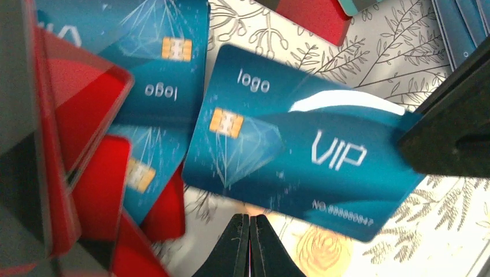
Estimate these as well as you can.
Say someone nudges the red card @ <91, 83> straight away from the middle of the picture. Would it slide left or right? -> left
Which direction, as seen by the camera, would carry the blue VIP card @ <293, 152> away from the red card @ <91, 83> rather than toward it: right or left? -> right
